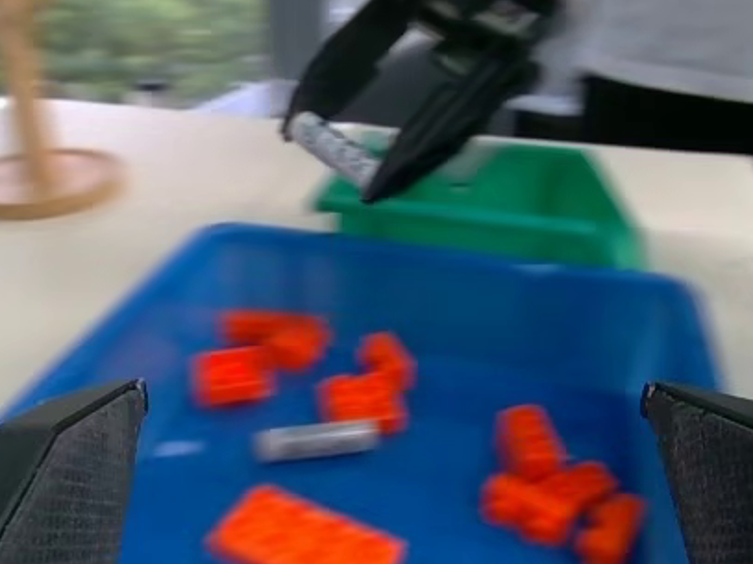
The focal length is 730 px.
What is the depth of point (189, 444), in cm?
31.5
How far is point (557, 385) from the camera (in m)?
0.347
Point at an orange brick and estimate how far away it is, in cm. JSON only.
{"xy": [289, 540], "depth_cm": 25.5}
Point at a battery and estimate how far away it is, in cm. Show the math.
Location: (326, 439)
Edges: (254, 448), (381, 434)
Span in pixels = sqrt((381 - 254)^2 + (448 - 434)^2) = 128 px
Physical span ≈ 5.3 cm
Depth = focal length * physical span / span in pixels = 730 * 5.3 / 128 = 30.2 cm
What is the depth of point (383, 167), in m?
0.302
